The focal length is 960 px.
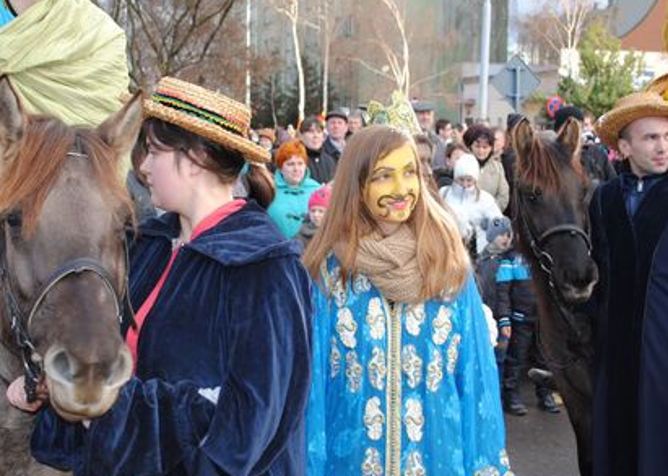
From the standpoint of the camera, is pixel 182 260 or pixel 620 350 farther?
pixel 620 350

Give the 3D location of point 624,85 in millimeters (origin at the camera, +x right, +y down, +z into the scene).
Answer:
(11645, -6143, 39408)

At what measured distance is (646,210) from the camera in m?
4.84

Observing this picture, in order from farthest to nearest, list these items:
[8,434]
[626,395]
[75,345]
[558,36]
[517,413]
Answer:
[558,36], [517,413], [626,395], [8,434], [75,345]

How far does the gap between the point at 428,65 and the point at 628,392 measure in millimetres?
56155

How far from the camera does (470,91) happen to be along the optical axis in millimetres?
56218

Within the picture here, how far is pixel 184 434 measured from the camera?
220 centimetres

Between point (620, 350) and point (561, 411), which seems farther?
point (561, 411)

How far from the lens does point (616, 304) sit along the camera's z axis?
4.98 metres

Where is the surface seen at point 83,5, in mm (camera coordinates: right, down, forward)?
(-992, -923, 3739)

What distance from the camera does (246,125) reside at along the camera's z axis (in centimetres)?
255

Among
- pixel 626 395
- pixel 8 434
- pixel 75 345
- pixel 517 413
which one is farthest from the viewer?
pixel 517 413

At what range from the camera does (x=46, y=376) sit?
2.11m

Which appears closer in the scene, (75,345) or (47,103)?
(75,345)

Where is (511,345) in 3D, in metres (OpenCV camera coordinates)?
(1.69, 1.03, 9.35)

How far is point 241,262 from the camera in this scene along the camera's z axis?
2293mm

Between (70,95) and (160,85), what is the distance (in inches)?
45.7

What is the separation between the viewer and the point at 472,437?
11.3ft

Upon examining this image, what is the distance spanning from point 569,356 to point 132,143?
368cm

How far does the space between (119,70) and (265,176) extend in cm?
133

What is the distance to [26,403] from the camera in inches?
92.0

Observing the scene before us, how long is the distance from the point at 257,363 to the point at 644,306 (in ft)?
9.90

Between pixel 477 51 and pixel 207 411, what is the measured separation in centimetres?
6773
